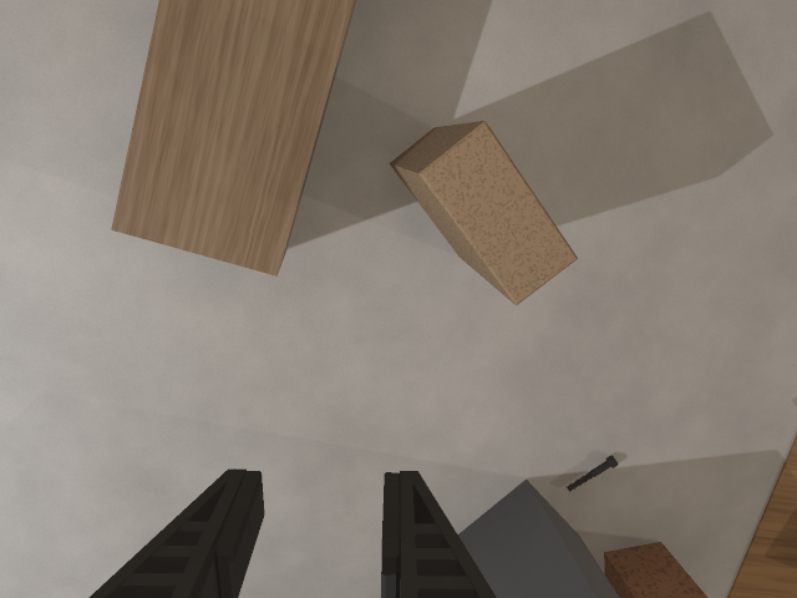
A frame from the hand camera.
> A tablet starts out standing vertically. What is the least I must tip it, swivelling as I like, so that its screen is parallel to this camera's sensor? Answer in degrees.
73
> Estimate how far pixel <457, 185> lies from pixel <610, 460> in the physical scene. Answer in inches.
8
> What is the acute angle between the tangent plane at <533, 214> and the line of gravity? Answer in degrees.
90
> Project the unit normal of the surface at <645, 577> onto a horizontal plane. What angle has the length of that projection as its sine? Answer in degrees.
90
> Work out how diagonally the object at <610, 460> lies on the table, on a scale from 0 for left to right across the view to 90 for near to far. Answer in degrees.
33
